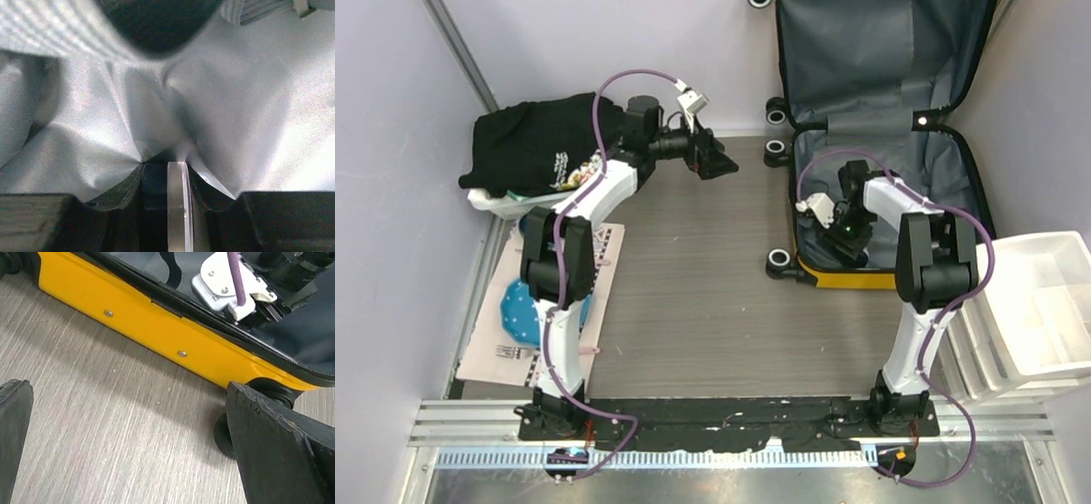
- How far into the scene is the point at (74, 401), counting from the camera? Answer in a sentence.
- I'd say 34.7 cm.
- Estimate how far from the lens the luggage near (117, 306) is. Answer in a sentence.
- It's 34.1 cm away.
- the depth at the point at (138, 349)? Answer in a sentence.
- That's 40.1 cm.
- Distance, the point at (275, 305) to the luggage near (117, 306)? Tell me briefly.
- Close to 15.7 cm.
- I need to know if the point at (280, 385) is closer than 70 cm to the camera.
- Yep
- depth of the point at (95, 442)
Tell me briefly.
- 34.0 cm, roughly.
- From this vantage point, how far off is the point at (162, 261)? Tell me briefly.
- Roughly 38.0 cm from the viewpoint.
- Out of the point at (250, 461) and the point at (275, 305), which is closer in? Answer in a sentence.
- The point at (250, 461) sits closer.
